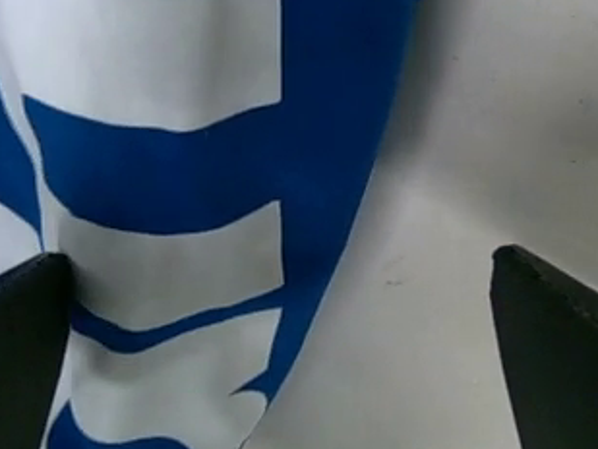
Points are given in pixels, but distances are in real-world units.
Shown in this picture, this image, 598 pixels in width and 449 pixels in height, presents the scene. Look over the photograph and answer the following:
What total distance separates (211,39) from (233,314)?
60 millimetres

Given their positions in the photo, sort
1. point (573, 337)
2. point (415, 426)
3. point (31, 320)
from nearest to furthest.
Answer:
point (573, 337), point (31, 320), point (415, 426)

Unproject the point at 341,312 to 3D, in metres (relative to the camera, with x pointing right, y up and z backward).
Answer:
(0.011, -0.023, -0.205)

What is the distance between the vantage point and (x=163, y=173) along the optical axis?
0.134 meters

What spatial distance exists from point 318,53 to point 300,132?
16mm

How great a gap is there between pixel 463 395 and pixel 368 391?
28 mm

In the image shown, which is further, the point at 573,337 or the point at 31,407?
the point at 31,407

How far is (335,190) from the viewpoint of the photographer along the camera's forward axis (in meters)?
0.152

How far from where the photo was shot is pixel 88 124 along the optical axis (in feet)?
0.425

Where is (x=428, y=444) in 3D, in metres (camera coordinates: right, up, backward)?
(0.033, -0.056, -0.201)

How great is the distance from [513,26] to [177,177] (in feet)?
0.250

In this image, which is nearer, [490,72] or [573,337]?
[573,337]

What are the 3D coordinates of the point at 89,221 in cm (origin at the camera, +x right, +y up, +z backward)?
(-3.8, 0.1, -13.8)

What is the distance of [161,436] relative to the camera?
0.548 ft

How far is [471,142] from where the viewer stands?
16.9 cm

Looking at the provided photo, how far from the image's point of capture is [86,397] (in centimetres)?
15.9

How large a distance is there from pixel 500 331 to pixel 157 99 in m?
0.076

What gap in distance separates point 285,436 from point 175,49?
143 mm

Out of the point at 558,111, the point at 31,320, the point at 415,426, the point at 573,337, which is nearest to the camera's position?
the point at 573,337

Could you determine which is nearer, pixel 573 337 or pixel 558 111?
pixel 573 337

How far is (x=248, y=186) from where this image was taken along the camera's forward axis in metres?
0.142

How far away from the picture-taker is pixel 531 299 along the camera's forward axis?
0.124 m

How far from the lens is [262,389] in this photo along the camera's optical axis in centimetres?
17.6
